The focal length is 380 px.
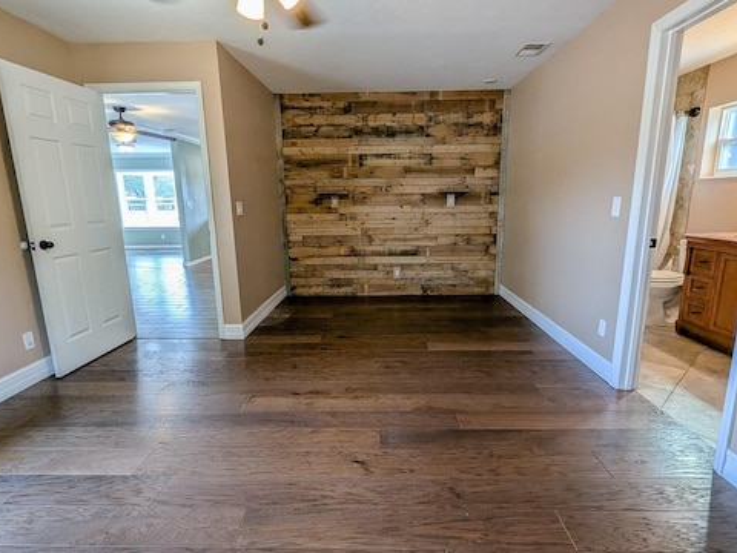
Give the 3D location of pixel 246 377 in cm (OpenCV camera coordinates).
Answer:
(-87, 71, 270)

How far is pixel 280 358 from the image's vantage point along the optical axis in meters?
3.01

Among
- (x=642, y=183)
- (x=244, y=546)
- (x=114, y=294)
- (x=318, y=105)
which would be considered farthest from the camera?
(x=318, y=105)

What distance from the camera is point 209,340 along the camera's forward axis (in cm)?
340

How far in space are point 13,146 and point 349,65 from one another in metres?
2.57

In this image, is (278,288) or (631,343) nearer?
(631,343)

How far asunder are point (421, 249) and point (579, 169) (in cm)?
217

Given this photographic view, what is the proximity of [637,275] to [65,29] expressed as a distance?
13.8 ft

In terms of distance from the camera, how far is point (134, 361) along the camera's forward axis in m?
2.97

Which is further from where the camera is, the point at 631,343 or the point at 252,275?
the point at 252,275

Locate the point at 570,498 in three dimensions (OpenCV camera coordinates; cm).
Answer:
(84, 92, 157)

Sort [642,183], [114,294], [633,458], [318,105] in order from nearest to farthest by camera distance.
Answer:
[633,458], [642,183], [114,294], [318,105]

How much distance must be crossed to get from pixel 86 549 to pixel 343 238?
3800mm

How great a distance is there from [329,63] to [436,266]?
8.48 feet

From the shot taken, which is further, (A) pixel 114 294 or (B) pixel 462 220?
(B) pixel 462 220

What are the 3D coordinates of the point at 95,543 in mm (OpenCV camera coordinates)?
(-996, 973, 1391)

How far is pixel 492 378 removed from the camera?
8.56 ft

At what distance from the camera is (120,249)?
3278mm

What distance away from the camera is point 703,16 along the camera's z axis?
1.84 meters

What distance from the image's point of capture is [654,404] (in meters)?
2.27

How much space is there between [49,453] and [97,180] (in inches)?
79.8

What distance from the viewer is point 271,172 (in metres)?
4.36

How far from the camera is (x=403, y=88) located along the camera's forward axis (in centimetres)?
427
